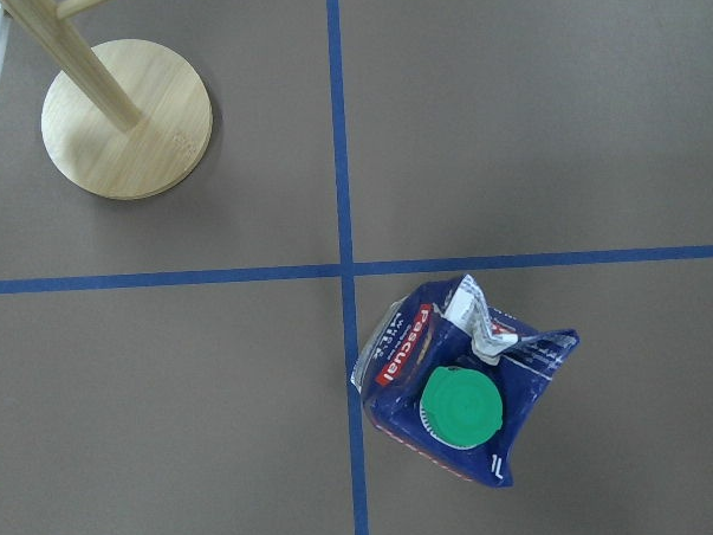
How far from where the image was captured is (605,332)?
43.0 cm

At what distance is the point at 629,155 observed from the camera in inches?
17.82

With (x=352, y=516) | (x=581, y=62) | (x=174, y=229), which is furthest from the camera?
(x=581, y=62)

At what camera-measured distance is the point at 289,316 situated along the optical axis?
42.2 cm

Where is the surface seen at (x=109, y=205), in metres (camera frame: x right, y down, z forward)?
(-0.191, -0.048, 0.429)

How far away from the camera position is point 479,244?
436mm

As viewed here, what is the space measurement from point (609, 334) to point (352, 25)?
326 mm

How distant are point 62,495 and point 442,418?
320mm

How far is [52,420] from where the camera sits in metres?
0.40

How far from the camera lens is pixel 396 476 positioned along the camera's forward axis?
407 mm

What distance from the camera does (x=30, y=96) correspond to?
440 mm

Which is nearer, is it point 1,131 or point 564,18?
point 1,131

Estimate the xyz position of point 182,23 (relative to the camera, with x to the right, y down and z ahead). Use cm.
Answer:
(-14.2, -20.0, 45.5)

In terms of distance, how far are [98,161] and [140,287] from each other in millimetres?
100

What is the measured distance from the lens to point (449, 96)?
454 millimetres

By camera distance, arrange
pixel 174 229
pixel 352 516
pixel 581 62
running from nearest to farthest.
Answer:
pixel 352 516 < pixel 174 229 < pixel 581 62

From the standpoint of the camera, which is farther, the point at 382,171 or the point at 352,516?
the point at 382,171

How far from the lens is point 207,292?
0.42 metres

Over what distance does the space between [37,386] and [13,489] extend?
0.07m

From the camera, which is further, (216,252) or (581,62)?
(581,62)

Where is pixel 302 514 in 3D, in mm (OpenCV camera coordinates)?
(-40, 181, 401)

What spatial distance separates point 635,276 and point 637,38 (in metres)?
0.21

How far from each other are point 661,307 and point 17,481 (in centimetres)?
50.6
